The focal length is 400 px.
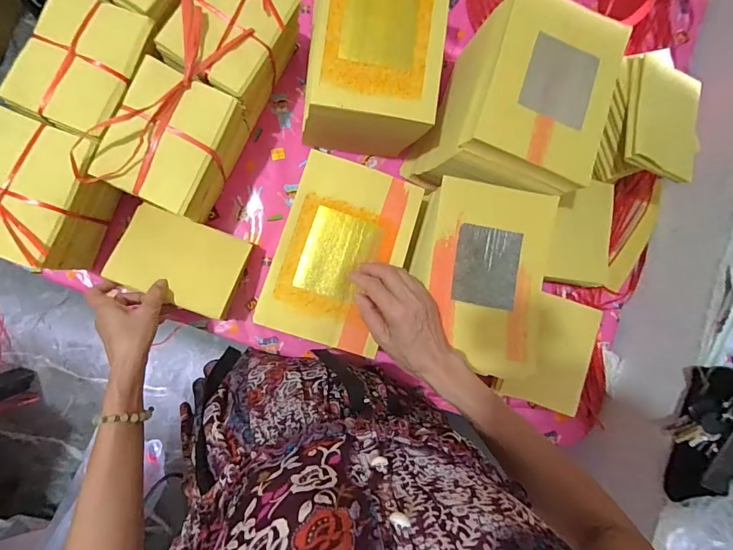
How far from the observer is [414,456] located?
319 millimetres

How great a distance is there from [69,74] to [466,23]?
0.62 m

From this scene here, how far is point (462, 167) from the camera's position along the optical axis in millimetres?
533

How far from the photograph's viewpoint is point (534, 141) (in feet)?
1.65

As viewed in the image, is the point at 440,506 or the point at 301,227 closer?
the point at 440,506

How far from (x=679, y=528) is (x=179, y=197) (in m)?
0.78

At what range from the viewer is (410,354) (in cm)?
43.3

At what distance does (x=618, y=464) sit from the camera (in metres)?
0.65

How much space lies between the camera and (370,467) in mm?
297

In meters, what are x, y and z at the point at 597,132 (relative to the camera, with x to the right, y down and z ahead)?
(0.292, -0.184, 0.520)

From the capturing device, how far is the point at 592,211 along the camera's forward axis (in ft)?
2.19

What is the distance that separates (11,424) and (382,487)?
1347 millimetres

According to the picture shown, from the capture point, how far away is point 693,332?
0.62 metres

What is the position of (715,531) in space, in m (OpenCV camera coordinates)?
(0.437, 0.321, 0.556)

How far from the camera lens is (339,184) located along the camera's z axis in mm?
505

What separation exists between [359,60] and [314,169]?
143 millimetres

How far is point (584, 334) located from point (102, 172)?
0.67 m

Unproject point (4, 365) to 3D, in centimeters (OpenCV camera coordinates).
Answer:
(-111.2, 27.5, 114.5)

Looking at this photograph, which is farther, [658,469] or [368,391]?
[658,469]

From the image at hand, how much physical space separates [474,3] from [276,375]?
2.198 feet

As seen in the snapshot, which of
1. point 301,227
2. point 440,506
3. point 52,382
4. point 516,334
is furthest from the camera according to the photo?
point 52,382

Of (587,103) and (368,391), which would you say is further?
(587,103)

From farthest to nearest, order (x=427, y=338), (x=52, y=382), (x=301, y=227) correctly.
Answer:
(x=52, y=382), (x=301, y=227), (x=427, y=338)
